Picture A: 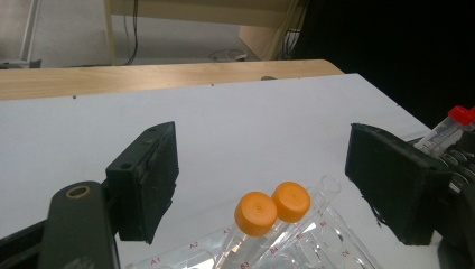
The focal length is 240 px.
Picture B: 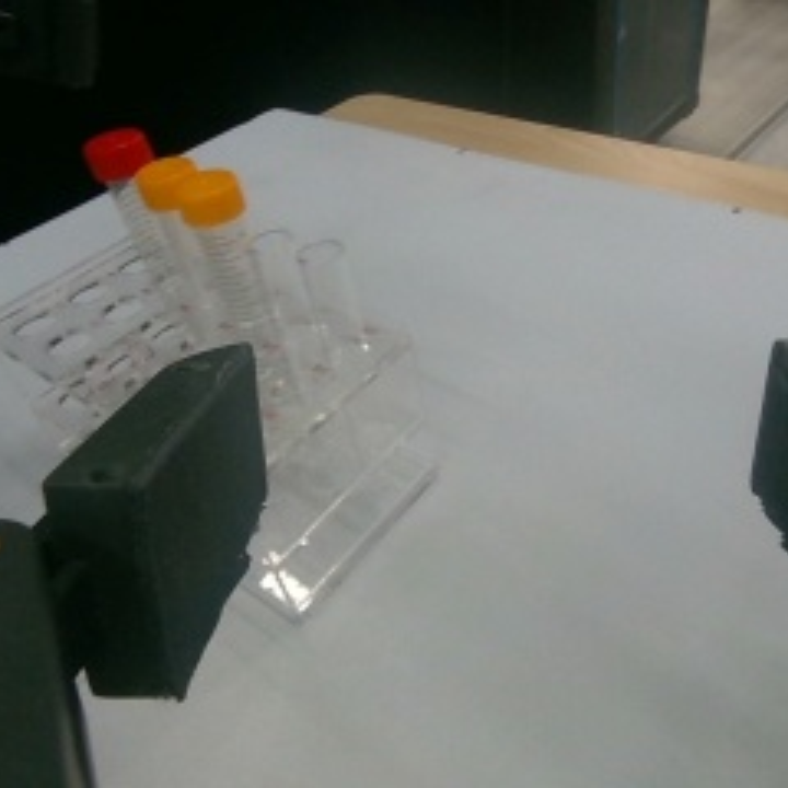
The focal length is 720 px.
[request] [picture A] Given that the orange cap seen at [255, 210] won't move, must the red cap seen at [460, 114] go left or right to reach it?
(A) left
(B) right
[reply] A
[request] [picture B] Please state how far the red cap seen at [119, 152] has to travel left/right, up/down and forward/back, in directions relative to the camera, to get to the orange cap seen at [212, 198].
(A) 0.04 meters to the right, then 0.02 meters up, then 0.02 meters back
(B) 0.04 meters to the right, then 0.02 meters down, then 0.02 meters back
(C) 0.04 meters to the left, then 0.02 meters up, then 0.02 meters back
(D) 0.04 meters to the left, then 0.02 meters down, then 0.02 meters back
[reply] B
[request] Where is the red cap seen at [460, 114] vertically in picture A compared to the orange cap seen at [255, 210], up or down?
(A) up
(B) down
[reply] A
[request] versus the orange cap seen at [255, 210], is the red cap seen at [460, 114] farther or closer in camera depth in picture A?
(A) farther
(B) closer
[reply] A
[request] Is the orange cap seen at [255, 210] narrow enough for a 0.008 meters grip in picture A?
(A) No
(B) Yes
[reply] A
